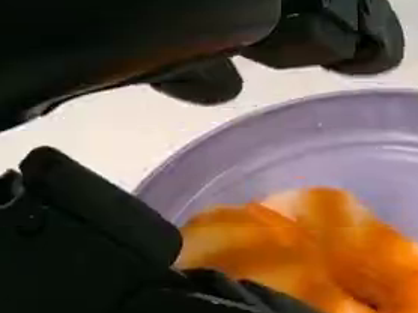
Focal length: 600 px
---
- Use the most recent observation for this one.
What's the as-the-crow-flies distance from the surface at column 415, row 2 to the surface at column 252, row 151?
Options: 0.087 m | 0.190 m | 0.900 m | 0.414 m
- 0.190 m
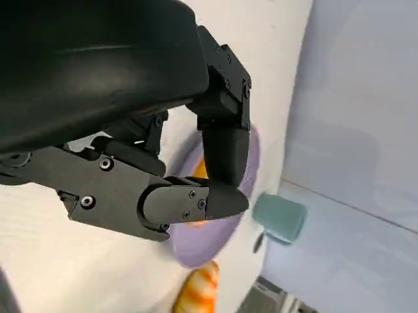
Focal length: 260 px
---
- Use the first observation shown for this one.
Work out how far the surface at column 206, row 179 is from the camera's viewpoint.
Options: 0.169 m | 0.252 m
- 0.252 m
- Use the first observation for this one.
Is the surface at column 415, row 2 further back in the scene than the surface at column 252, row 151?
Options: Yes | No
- Yes
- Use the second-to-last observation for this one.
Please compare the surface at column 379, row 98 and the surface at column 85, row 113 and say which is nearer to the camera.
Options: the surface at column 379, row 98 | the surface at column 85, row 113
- the surface at column 379, row 98
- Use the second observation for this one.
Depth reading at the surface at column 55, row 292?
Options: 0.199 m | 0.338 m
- 0.199 m
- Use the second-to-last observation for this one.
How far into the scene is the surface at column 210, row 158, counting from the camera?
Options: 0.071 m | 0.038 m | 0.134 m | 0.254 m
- 0.254 m
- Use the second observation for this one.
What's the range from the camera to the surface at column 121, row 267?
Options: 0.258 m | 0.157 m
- 0.258 m
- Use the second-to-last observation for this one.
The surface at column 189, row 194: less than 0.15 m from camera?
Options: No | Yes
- No
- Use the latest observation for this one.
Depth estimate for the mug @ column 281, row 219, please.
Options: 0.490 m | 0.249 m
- 0.490 m
